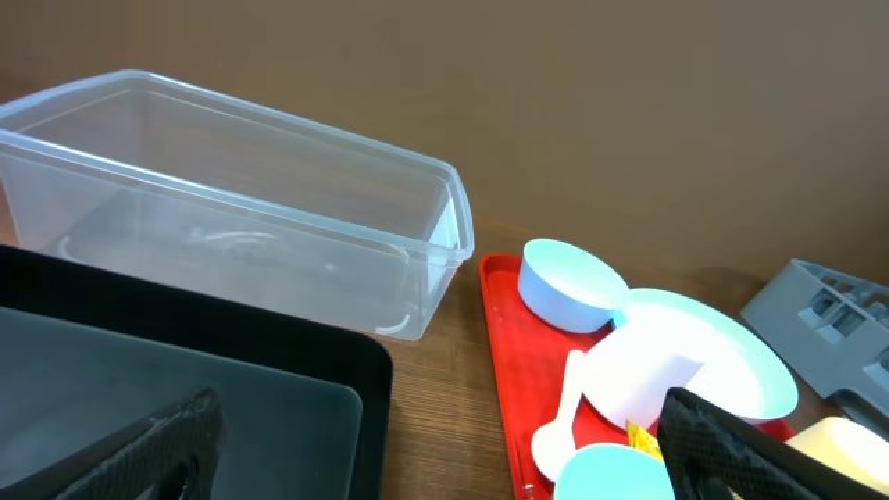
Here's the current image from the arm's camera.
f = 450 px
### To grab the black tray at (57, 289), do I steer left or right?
left

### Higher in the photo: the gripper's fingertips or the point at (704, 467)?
the gripper's fingertips

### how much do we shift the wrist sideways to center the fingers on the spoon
right: 7.7 cm

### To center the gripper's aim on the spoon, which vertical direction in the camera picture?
down

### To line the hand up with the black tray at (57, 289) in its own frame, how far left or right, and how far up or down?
left: 23.7 cm, then down: 6.9 cm

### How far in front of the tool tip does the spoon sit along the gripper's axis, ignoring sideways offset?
15.4 cm

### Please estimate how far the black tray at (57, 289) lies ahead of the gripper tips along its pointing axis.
16.3 cm

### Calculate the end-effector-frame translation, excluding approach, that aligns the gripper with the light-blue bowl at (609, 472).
right: 10.1 cm, then down: 16.9 cm

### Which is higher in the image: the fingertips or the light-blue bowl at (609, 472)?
the fingertips

